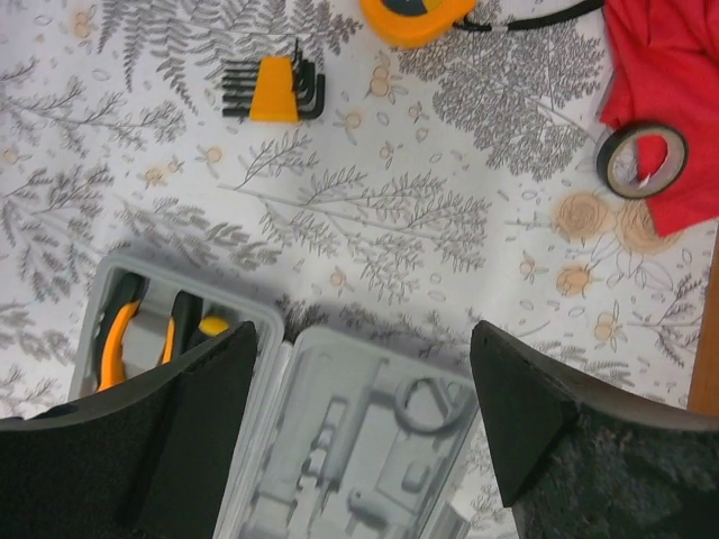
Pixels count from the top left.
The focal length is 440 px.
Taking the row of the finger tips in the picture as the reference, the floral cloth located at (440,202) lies above it.
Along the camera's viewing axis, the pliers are 26.7 cm out.
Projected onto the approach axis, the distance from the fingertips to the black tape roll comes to 12.3 cm.
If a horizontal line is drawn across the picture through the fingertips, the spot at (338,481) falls below it.
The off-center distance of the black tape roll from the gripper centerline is 14.0 cm right.
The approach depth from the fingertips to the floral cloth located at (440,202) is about 12.2 cm.
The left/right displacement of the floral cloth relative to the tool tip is 4.7 cm right.
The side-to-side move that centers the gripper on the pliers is 14.3 cm left.
